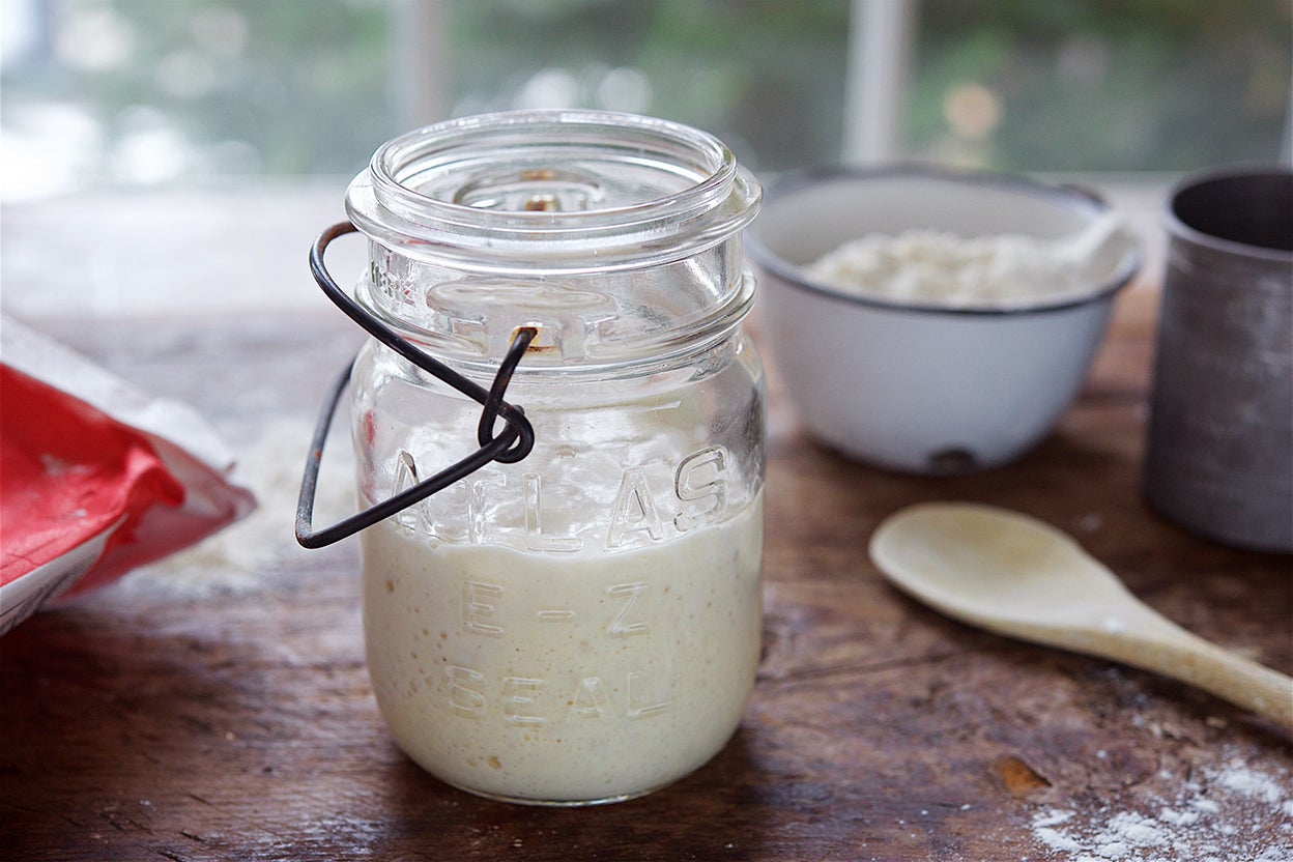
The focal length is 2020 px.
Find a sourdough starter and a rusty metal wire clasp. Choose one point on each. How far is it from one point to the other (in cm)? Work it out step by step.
Sourdough starter: pixel (563, 658), depth ≈ 43.3 cm
Rusty metal wire clasp: pixel (441, 480), depth ≈ 40.6 cm
Difference in the image plane ≈ 4.5 cm
Depth difference = 43.3 − 40.6 = 2.7 cm
Straight-line distance = √(difference in the image plane² + depth difference²) = √(4.5² + 2.7²) = 5.2 cm
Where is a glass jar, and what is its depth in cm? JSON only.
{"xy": [610, 479], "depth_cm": 43.0}
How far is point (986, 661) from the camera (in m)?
0.52
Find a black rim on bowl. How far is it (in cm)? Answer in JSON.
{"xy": [943, 176], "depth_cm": 67.2}
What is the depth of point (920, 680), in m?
0.51
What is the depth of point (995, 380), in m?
0.59
